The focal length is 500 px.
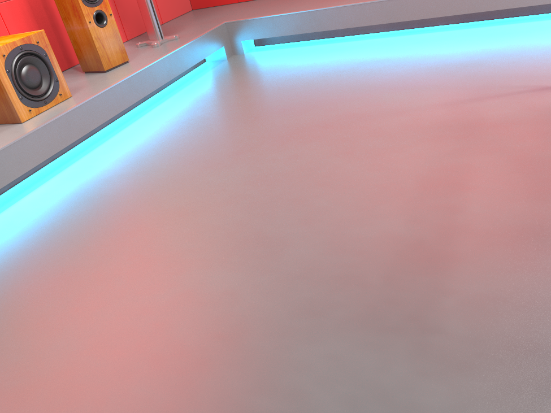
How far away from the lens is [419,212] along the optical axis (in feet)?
5.09

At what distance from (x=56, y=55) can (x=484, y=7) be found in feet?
9.05

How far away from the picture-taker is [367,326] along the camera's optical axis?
1191 millimetres

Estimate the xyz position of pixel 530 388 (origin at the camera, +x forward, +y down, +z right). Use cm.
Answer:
(97, 35, 49)

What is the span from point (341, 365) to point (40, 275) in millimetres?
1109

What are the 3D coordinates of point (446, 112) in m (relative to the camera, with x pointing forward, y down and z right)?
(2.15, -0.40, 0.73)

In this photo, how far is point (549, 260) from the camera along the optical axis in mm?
1257

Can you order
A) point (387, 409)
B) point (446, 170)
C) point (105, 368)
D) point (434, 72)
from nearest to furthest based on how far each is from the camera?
1. point (387, 409)
2. point (105, 368)
3. point (446, 170)
4. point (434, 72)

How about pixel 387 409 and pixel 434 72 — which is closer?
pixel 387 409

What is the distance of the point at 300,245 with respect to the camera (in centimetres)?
153

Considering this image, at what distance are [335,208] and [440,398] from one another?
79cm

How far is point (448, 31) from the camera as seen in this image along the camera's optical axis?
10.5 feet

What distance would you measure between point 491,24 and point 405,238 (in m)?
2.31

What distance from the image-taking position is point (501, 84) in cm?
229

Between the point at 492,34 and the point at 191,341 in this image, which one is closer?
the point at 191,341

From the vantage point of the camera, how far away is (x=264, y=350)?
1.19m

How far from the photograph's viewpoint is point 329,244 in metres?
1.50

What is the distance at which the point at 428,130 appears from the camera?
2.04 m

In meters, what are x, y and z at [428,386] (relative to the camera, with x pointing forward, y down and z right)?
(1.02, 0.36, 0.31)

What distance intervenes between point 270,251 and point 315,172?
0.50 m

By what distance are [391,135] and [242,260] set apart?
2.98ft

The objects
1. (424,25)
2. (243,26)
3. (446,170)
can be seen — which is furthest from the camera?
(243,26)
